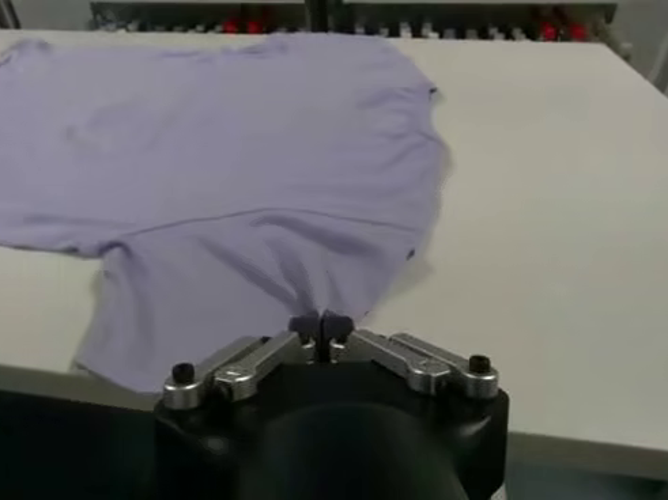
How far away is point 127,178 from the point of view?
1.168 feet

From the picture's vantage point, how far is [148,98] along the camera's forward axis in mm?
473

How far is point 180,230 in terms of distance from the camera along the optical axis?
0.302 metres

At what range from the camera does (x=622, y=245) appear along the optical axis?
29.0 centimetres

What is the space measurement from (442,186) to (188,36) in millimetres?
480

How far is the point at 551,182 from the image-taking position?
0.346 m

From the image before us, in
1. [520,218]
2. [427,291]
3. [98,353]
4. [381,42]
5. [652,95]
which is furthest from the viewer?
[381,42]

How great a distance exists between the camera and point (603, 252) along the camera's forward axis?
28.6 centimetres

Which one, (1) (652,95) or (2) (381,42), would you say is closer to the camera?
(1) (652,95)

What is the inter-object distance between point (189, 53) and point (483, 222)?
0.453 metres

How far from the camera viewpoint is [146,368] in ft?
0.733

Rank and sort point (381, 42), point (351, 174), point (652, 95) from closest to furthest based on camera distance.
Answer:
point (351, 174) → point (652, 95) → point (381, 42)

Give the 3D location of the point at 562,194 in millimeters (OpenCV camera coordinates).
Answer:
(169, -41, 333)

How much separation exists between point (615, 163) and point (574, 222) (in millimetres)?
99

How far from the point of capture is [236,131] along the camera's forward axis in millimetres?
414

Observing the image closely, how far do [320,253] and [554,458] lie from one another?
0.542 ft

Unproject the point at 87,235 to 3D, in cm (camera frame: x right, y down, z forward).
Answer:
(-16.5, -1.0, 30.1)

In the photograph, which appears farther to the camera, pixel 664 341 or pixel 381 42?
pixel 381 42

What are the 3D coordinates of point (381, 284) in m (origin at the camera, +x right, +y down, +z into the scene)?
(0.028, 0.020, 0.266)

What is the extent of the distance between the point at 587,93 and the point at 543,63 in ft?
0.294

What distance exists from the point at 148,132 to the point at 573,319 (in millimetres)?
375

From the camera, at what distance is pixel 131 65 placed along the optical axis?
547 mm

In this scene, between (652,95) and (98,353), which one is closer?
(98,353)
